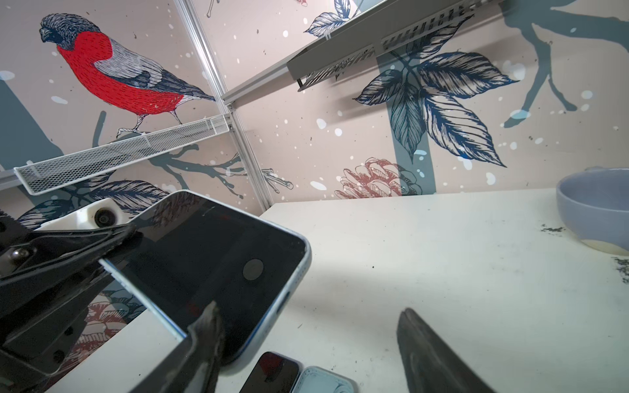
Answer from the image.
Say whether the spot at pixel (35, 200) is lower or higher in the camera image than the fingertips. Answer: The spot at pixel (35, 200) is higher in the camera image.
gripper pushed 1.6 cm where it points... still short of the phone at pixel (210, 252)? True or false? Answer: True
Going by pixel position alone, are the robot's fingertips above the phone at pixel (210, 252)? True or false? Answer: False.
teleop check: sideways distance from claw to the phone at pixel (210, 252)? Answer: Should be 55 mm to the left.
